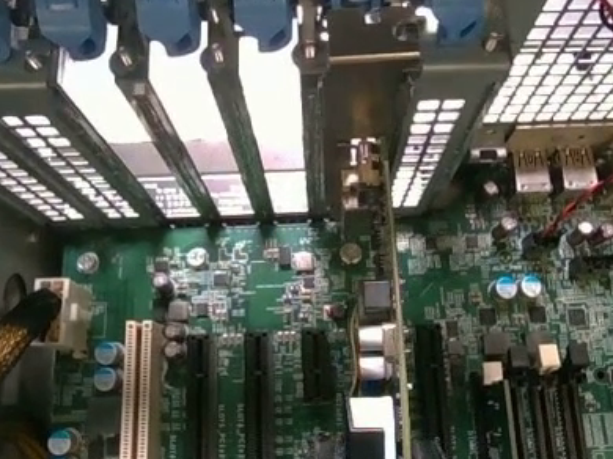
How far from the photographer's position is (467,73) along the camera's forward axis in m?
0.14

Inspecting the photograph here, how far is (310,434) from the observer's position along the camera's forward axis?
8.55 inches

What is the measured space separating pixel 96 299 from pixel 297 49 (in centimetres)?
14.0

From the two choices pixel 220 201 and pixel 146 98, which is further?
pixel 220 201

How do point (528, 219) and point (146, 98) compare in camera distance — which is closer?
point (146, 98)

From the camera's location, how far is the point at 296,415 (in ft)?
0.72

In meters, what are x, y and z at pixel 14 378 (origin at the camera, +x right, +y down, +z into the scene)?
(-0.099, 0.050, 0.212)

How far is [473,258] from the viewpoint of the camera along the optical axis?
234 mm

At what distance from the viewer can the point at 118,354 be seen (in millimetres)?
222

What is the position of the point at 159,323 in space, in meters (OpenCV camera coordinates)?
(-0.054, 0.034, 0.230)

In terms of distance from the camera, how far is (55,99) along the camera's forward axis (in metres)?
0.14

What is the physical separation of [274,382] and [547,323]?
10.3 centimetres

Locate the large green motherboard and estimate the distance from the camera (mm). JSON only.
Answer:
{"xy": [610, 310], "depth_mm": 227}

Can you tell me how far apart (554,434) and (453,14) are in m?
0.15

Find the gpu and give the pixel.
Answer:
(378,349)

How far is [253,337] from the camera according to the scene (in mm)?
220

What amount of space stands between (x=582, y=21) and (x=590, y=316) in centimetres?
11.8

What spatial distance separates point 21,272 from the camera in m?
0.22

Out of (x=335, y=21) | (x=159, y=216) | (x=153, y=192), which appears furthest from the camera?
(x=159, y=216)
